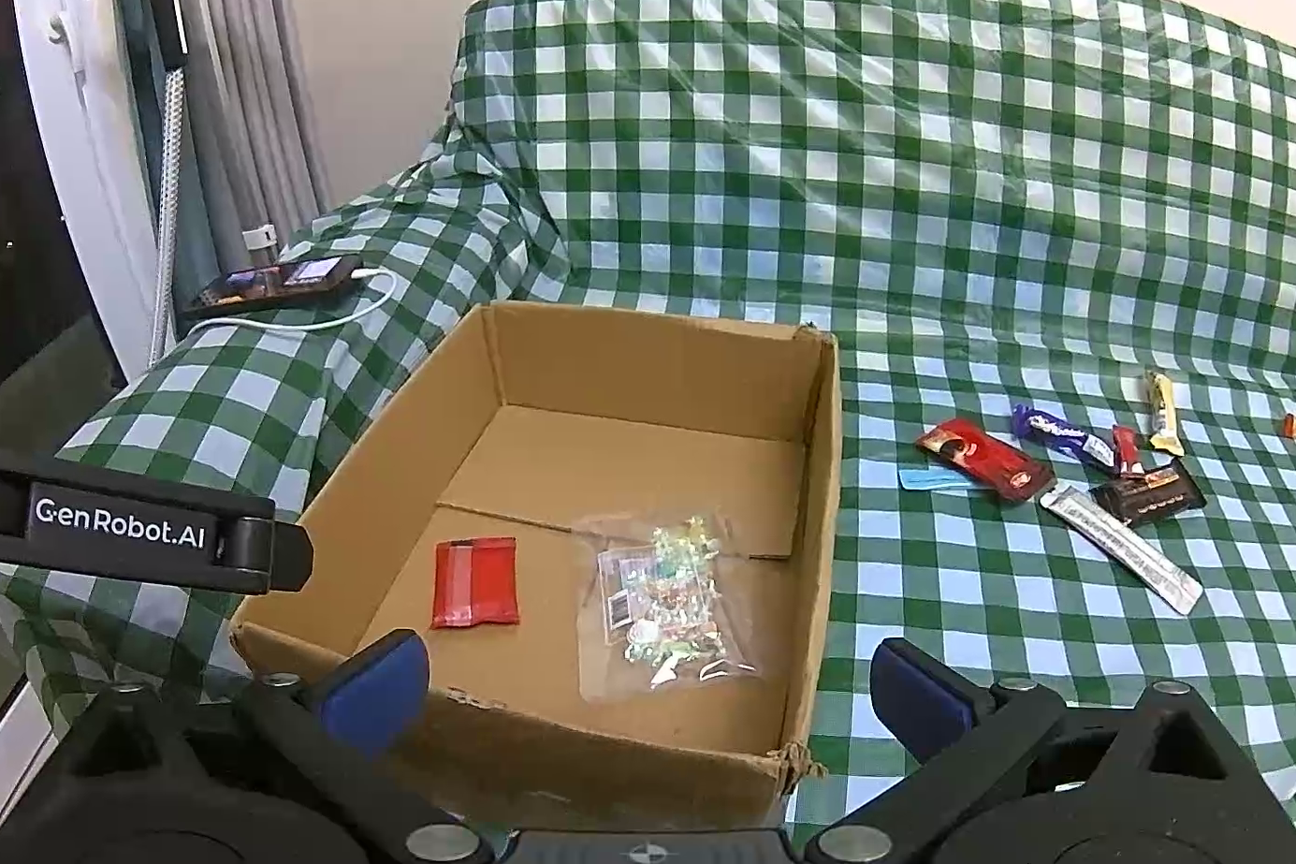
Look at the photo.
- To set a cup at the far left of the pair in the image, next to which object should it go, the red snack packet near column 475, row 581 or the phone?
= the phone
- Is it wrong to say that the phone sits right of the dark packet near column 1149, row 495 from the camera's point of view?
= yes
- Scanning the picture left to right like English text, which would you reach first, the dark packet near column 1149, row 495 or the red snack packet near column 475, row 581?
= the red snack packet
